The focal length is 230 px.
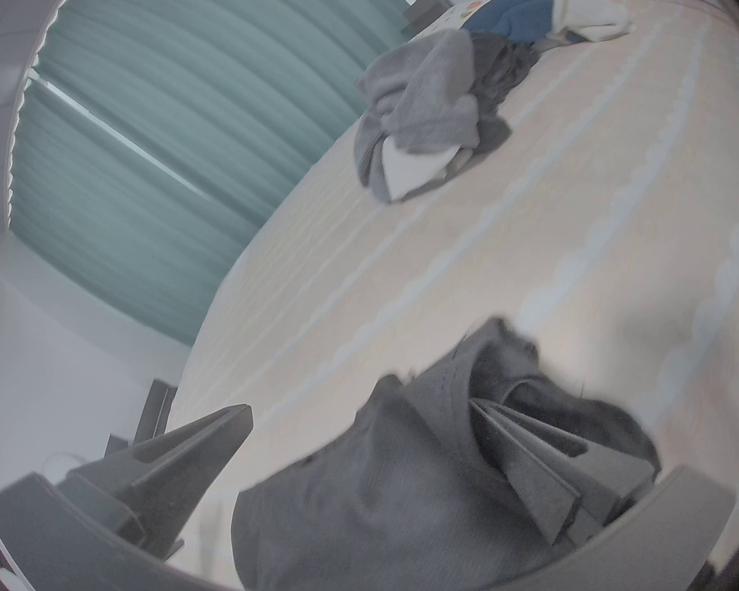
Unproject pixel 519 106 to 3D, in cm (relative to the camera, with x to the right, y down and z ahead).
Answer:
(17.6, -21.2, 19.5)

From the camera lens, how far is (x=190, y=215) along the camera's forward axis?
1.282 metres

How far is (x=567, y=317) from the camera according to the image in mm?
100

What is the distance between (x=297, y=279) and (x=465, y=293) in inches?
11.31

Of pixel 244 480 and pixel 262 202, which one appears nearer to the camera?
pixel 244 480

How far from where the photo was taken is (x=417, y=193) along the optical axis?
24.7 cm

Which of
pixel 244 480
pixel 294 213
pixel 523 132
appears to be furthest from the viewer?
pixel 294 213

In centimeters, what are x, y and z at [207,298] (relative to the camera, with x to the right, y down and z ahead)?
(-139.3, 3.0, 175.0)

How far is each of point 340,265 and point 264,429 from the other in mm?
217

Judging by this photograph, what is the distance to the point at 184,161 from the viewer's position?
41.41 inches

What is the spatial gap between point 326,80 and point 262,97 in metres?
0.367

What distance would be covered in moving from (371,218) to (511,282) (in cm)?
20.6

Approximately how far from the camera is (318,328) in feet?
0.836

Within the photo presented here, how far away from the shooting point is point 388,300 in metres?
0.200

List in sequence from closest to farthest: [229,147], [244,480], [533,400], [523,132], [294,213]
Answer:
1. [533,400]
2. [523,132]
3. [244,480]
4. [294,213]
5. [229,147]

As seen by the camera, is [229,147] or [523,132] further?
[229,147]

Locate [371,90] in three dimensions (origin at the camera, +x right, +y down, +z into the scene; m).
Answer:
(0.006, -0.254, 0.231)

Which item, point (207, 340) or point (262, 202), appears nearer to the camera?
point (207, 340)

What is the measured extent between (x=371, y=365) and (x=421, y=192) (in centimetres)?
18.9

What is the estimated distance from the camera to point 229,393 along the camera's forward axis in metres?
0.353

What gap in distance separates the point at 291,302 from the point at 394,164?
0.238m

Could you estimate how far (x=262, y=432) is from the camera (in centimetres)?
23.1

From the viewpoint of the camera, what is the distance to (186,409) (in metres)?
0.549
